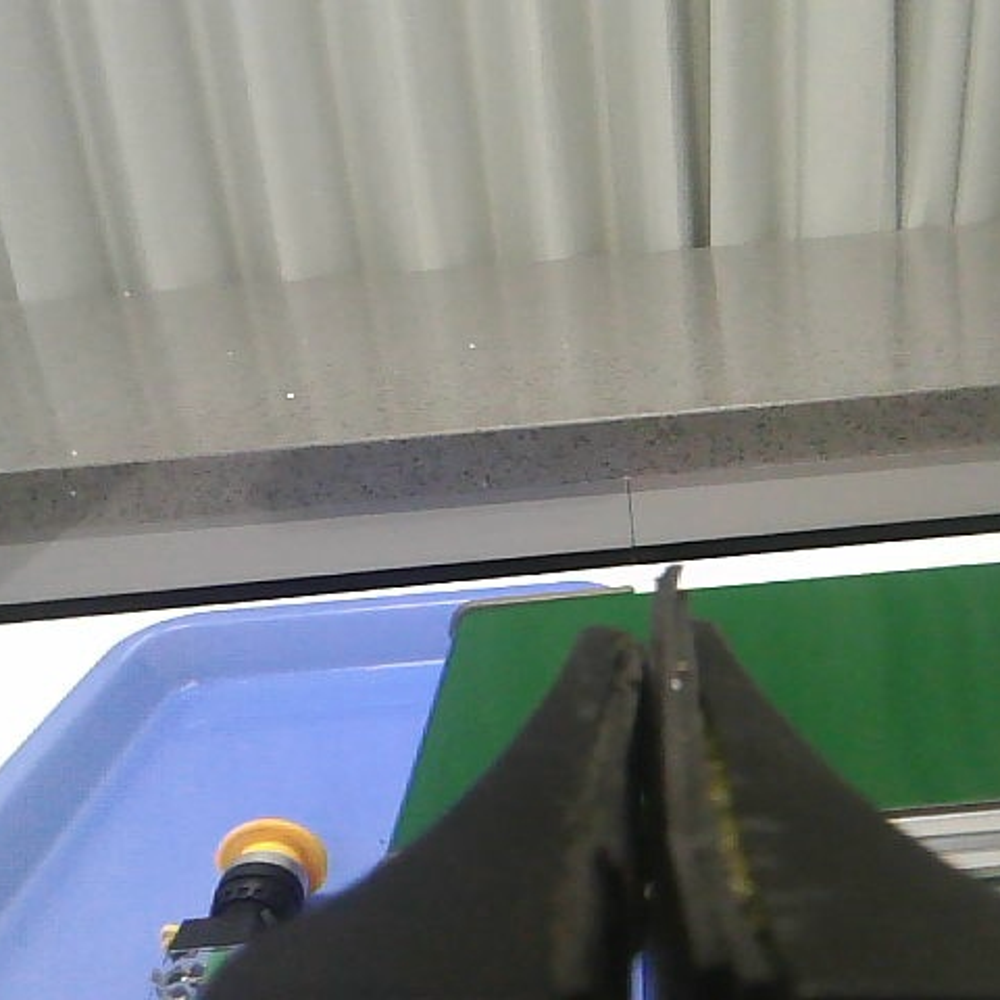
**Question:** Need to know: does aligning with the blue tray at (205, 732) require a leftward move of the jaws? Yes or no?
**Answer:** yes

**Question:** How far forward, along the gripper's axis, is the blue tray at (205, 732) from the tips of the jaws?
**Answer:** 32.3 cm

